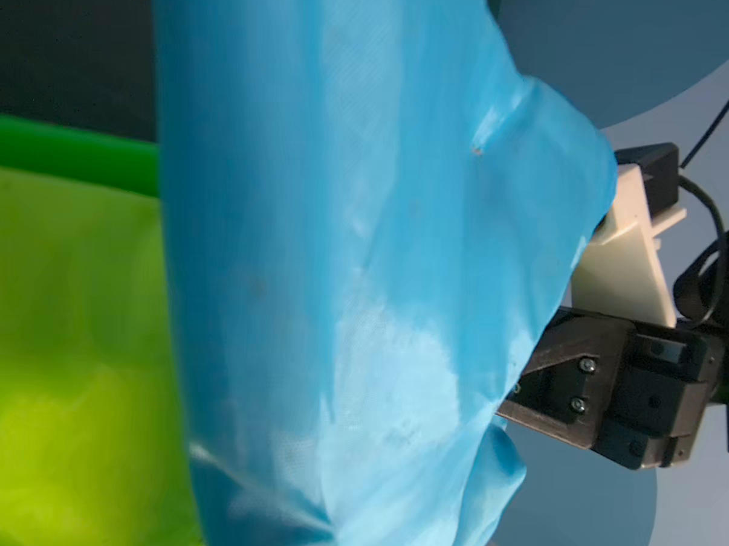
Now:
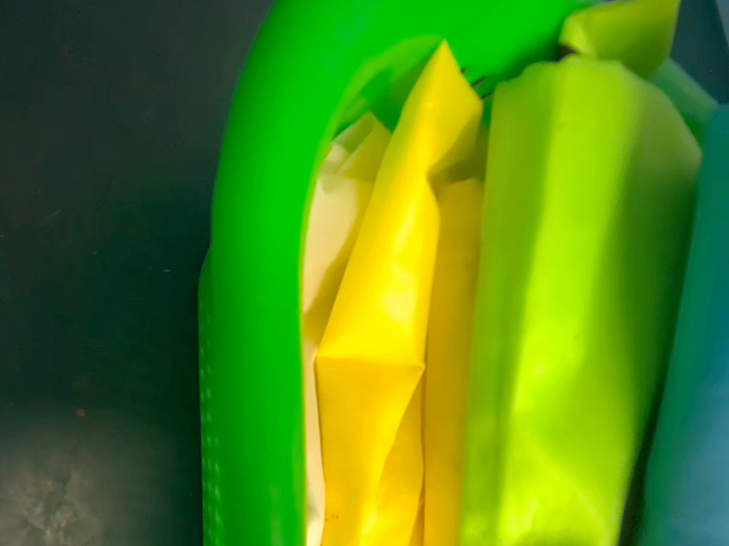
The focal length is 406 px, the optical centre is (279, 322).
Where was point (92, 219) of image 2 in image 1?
out of view
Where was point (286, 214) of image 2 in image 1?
out of view
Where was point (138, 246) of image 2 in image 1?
out of view
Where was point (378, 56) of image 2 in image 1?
out of view
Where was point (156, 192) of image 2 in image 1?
out of view
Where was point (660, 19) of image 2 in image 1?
moved
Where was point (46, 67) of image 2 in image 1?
out of view
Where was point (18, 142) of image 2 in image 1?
out of view
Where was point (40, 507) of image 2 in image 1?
out of view
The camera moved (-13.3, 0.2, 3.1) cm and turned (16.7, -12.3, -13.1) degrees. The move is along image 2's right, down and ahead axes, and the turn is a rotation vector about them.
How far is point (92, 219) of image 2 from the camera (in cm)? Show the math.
In image 1: out of view, so can't triangulate
Estimated depth ≈ 13.2 cm
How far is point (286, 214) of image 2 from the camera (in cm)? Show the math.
In image 1: out of view, so can't triangulate
Estimated depth ≈ 6.2 cm
